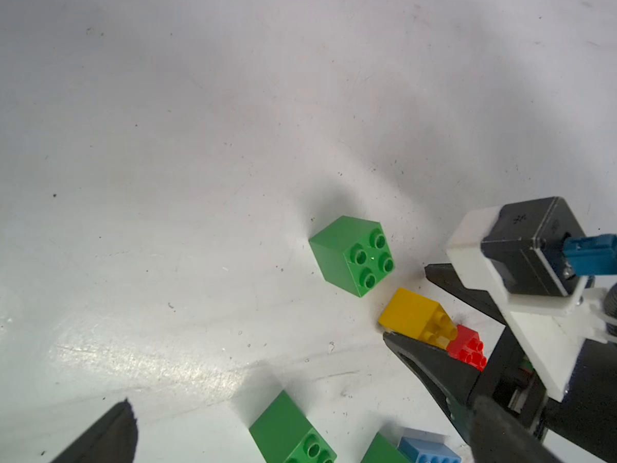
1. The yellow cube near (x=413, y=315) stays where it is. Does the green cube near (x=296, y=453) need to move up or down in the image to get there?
up
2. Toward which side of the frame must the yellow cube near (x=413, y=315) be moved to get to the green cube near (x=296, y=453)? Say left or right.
left
